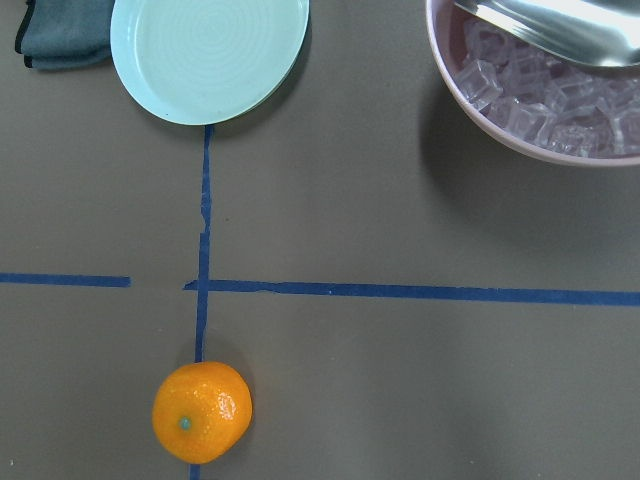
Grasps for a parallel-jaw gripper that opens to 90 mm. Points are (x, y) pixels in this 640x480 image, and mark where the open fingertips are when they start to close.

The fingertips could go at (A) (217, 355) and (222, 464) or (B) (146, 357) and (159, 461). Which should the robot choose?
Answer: A

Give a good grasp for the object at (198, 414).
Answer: [[180, 356], [233, 458]]

